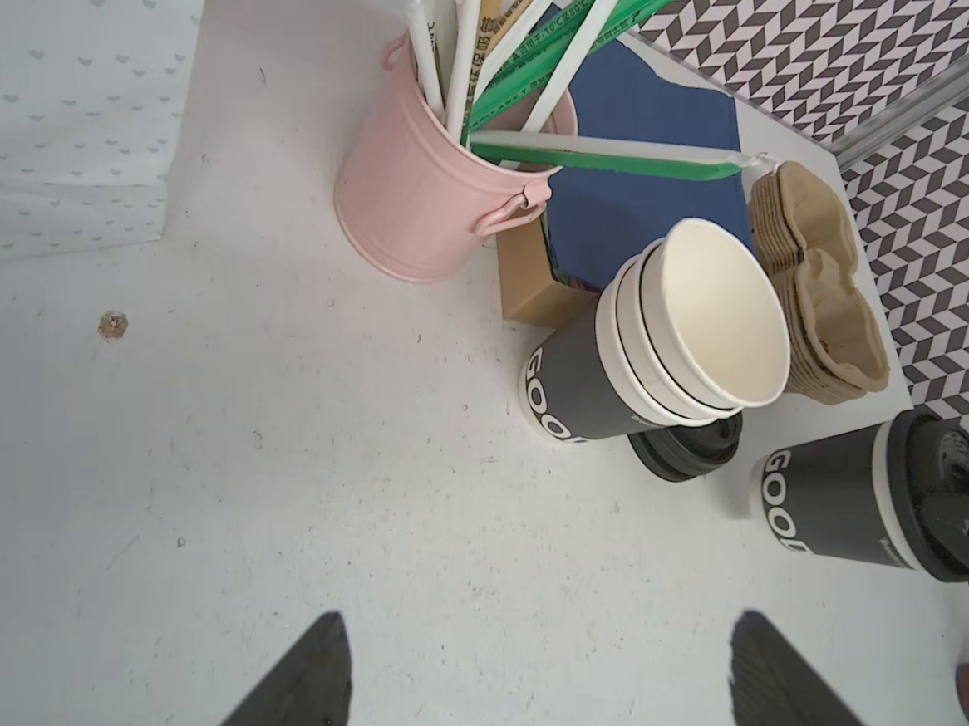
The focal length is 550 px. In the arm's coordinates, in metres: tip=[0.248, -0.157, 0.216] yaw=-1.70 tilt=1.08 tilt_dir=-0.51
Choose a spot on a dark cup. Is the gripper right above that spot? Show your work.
Dark cup: pixel (825, 511)
Going straight down, the gripper lands at: (259, 634)
Gap right in the picture ≈ 0.291 m
Gap up in the picture ≈ 0.061 m
Picture right, in the arm's axes = (cos(yaw), sin(yaw)) = (cos(-1.70), sin(-1.70)) = (-0.129, -0.992)
Picture up, in the arm's axes = (-sin(yaw), cos(yaw)) = (0.992, -0.129)
Move = gap right * picture right + gap up * picture up = 0.291 * (-0.129, -0.992) + 0.061 * (0.992, -0.129) = (0.023, -0.297) m
Goal = tip + move = (0.248, -0.157) + (0.023, -0.297) = (0.271, -0.454) m
Length of the move = sqrt(0.023^2 + (-0.297)^2) = 0.298 m
Lined up (within 0.02 m)? 0.298 >= 0.02, so no
